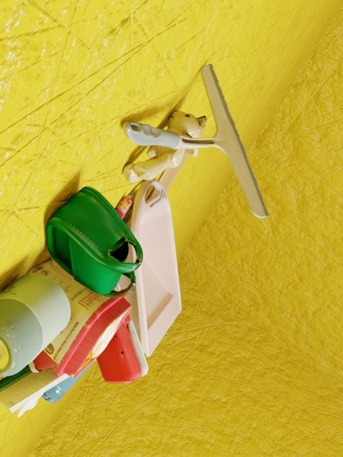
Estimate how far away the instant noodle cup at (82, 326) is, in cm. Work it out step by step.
Endpoints: (56, 263), (57, 376)
Actual span ≈ 14.7 cm
Span in the image = sqrt((57 - 56)^2 + (376 - 263)^2) = 113 px
Focal length ≈ 580 px
Distance = focal length * actual span / span in the image = 580 * 14.7 / 113 = 75.5 cm
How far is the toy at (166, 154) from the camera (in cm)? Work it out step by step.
Endpoints: (192, 114), (132, 182)
Actual span ≈ 13.5 cm
Span in the image = sqrt((192 - 132)^2 + (182 - 114)^2) = 91 px
Distance = focal length * actual span / span in the image = 580 * 13.5 / 91 = 86.0 cm
